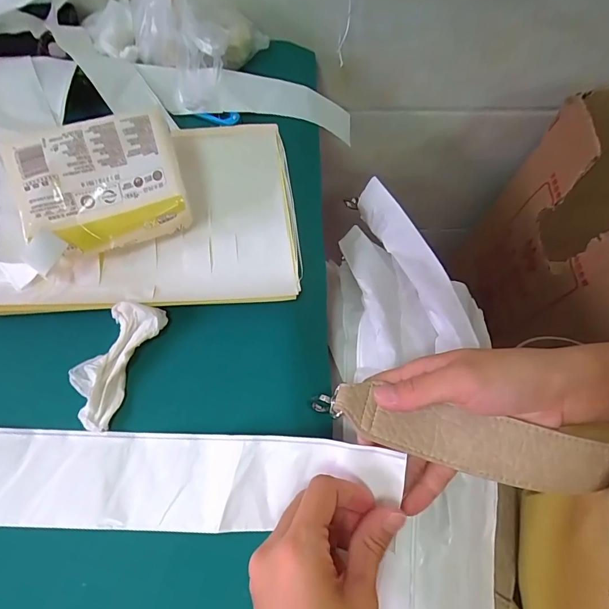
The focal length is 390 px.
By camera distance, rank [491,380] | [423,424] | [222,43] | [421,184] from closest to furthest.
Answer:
1. [491,380]
2. [423,424]
3. [222,43]
4. [421,184]

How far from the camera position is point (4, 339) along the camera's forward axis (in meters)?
0.300

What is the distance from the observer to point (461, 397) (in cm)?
23.3

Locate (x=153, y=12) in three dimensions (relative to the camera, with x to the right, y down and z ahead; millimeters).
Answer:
(-144, -279, 374)

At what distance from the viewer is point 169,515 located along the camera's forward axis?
0.260 meters

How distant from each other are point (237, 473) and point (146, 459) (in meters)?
0.066

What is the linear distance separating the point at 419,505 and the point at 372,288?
0.175m

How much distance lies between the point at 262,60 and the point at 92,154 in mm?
230

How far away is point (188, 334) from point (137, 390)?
0.179 ft

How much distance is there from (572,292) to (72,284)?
0.547 metres

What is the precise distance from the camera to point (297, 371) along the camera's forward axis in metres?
0.311

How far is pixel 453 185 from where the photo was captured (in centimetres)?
74.8

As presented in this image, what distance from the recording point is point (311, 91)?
442 millimetres

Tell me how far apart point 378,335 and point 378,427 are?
93mm

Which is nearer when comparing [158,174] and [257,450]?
[257,450]

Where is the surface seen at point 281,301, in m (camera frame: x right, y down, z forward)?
(-0.018, -0.002, 0.314)

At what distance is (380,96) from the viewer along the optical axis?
55.9cm

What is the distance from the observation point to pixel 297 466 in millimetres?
264

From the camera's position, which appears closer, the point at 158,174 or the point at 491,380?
the point at 491,380

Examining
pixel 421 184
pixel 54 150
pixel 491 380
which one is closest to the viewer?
pixel 491 380

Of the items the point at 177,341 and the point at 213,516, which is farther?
the point at 177,341

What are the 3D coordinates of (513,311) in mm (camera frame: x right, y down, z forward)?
(329, 10, 626)

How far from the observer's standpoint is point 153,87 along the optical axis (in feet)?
1.301
